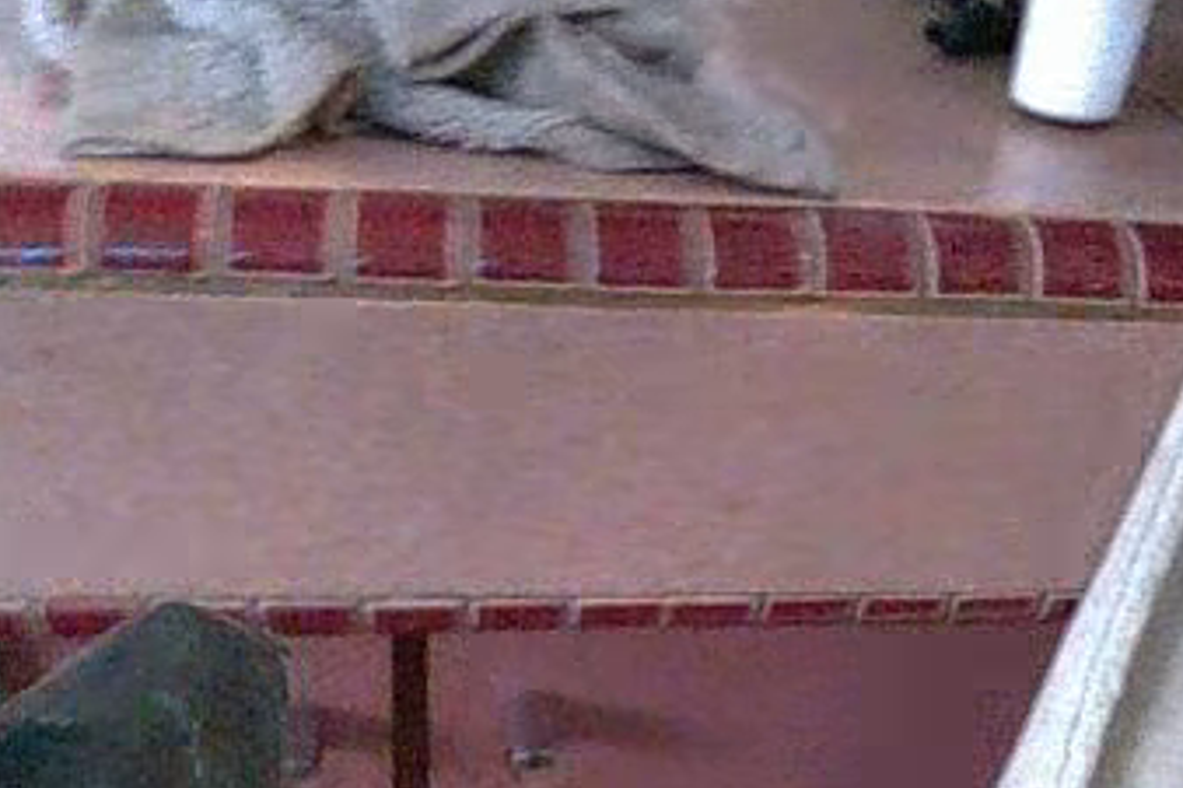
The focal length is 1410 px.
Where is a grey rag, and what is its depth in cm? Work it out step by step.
Location: (211, 26)
Edges: (25, 14), (703, 50)
Size in the image = √((703 - 25)² + (50 - 14)²) = 679 px
Actual size ≈ 13.6 cm
Depth = focal length × actual size / size in the image = 1410 × 13.6 / 679 = 28.2 cm
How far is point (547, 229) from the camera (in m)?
0.240
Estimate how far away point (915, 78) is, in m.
0.326
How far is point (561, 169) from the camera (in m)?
0.254
